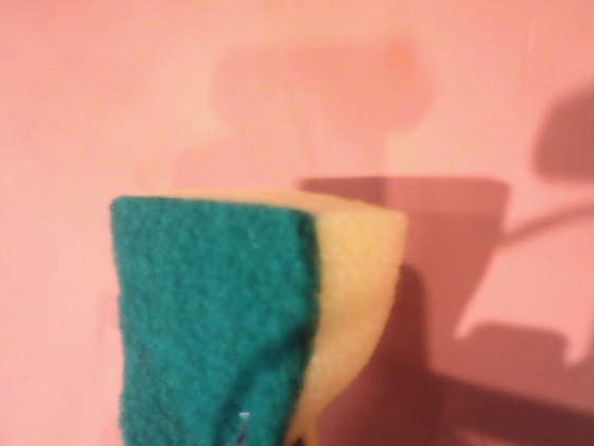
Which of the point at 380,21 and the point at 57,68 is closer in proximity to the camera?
the point at 380,21

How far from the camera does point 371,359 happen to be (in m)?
0.158

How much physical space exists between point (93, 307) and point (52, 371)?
0.121 feet

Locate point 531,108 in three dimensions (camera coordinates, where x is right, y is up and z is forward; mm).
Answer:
(72, 35, 147)

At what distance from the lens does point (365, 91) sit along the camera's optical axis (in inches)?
6.99

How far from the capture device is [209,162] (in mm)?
210

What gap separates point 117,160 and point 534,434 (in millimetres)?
206

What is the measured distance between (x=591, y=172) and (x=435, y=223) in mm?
46

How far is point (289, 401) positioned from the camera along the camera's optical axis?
0.082 metres

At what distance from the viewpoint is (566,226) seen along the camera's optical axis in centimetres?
13.7

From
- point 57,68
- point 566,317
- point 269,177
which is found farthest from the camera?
point 57,68

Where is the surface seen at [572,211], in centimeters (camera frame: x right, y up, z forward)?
(7.9, 0.3, 13.7)

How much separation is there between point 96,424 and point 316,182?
0.461 feet

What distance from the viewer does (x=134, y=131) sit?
23.7 cm

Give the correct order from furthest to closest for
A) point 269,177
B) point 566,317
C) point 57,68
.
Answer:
point 57,68 > point 269,177 > point 566,317

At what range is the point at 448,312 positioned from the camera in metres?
0.149

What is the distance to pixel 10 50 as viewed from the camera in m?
0.311

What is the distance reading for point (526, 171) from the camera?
0.475ft

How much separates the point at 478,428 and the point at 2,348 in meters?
0.233

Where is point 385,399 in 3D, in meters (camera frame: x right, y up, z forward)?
(0.028, -0.056, 0.153)

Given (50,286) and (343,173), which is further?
(50,286)

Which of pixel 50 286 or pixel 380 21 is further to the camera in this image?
pixel 50 286

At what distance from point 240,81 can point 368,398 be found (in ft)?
0.448
